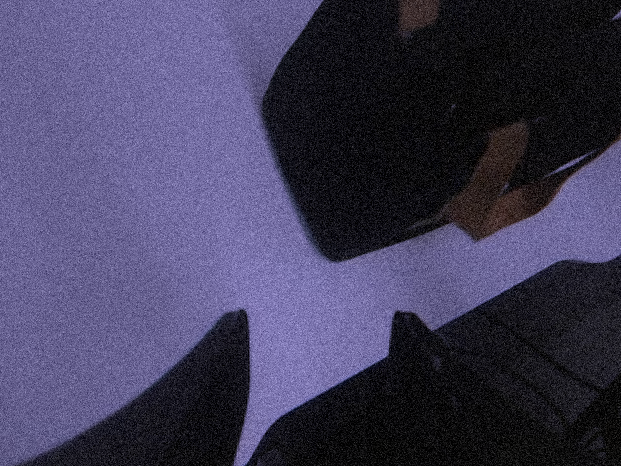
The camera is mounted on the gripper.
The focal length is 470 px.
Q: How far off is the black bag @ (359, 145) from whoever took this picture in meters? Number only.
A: 0.287
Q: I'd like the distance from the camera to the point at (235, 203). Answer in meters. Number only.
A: 0.335
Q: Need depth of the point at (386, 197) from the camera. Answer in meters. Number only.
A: 0.285
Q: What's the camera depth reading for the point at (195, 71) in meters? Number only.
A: 0.334
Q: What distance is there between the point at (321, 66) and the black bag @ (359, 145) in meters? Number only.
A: 0.053
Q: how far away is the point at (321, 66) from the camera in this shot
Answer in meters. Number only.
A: 0.290
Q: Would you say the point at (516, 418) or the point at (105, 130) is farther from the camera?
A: point at (105, 130)
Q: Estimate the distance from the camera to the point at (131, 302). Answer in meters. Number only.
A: 0.297
